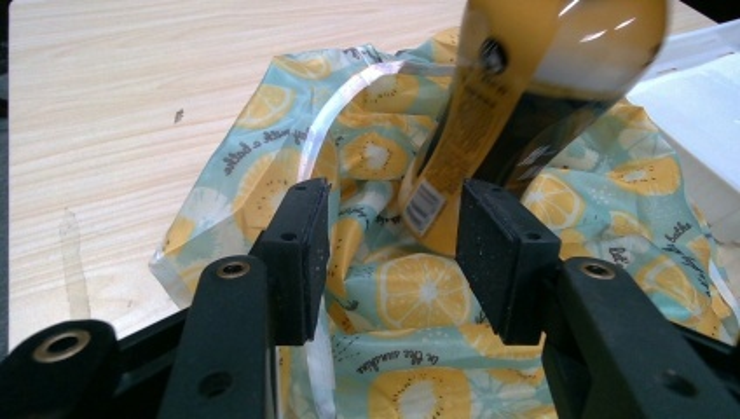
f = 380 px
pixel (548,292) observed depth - 7.6 cm.
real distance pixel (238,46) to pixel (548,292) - 37.2 cm.
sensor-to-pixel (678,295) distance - 17.3 cm.
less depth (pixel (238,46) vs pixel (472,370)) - Pixel (472,370).
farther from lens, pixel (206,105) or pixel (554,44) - Pixel (206,105).
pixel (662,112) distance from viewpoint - 38.1 cm.
